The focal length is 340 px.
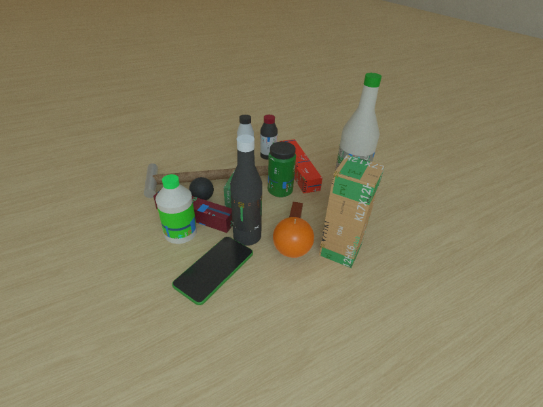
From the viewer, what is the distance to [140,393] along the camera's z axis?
1.553 ft

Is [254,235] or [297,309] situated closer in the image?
[297,309]

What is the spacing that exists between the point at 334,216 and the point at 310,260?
11.9 cm

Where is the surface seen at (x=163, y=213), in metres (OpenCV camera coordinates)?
(-0.207, 0.019, 0.645)

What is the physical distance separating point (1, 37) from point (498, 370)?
2452mm

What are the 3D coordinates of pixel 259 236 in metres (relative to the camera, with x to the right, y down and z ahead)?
(-0.025, 0.068, 0.701)

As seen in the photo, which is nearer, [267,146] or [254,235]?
[254,235]

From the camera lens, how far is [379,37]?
2.036 meters

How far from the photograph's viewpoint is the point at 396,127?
1.131 metres

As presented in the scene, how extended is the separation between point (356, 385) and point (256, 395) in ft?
0.480

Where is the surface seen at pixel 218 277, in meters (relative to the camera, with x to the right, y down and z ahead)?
(-0.097, 0.136, 0.622)

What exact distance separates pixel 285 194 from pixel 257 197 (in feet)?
0.635

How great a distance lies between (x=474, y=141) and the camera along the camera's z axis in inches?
42.20

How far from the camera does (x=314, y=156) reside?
97.2 cm

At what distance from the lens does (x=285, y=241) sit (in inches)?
24.82

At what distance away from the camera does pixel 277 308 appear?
1.920ft

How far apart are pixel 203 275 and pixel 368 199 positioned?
32.6cm

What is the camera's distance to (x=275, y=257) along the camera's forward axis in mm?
674

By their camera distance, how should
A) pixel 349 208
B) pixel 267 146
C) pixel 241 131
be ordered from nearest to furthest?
pixel 349 208, pixel 241 131, pixel 267 146

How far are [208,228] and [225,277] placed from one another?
5.80 inches

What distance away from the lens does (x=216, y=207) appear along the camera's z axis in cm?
72.5

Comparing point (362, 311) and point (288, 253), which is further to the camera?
point (288, 253)

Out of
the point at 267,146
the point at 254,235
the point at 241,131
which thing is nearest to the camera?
the point at 254,235
